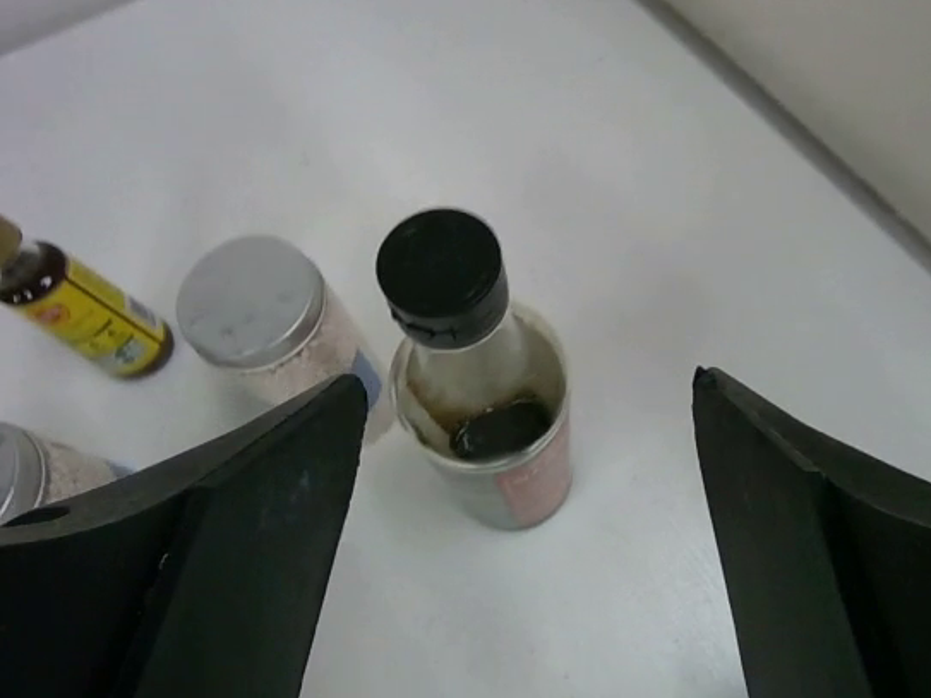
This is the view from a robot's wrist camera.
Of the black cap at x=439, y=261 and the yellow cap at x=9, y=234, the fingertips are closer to the black cap.
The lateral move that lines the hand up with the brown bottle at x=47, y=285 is 241 mm to the left.
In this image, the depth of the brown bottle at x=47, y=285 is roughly 328 mm.
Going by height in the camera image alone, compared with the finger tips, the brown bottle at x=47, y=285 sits higher.
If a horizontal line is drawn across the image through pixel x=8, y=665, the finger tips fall above it.
